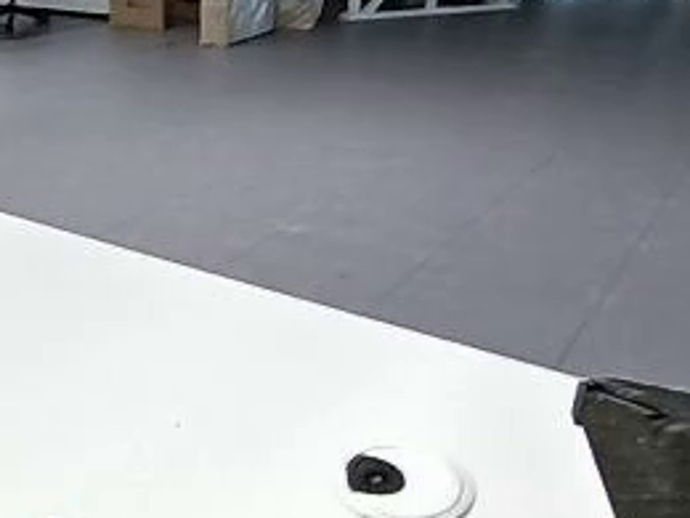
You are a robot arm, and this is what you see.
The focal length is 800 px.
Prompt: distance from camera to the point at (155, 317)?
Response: 47.3 centimeters

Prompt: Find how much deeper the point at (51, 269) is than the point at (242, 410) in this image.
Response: 13.8 centimeters

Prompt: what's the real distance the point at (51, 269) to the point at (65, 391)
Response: 15.9 centimeters

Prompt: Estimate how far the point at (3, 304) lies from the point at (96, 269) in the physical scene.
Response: 7.4 centimeters

